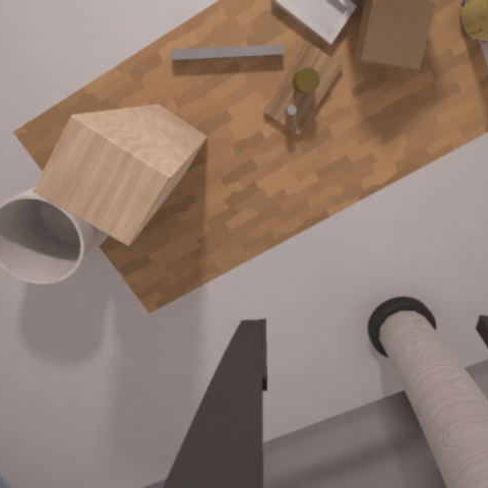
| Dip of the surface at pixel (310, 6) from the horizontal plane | 0 deg |
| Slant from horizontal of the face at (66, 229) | 0 deg |
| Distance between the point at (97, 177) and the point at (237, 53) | 26.3 centimetres |
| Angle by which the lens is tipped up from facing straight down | 20 deg |
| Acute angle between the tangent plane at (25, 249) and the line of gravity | 0 deg |
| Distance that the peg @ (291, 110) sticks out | 3.2 centimetres |
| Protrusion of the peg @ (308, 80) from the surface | 4.0 centimetres |
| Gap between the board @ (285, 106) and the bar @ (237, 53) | 1.4 centimetres |
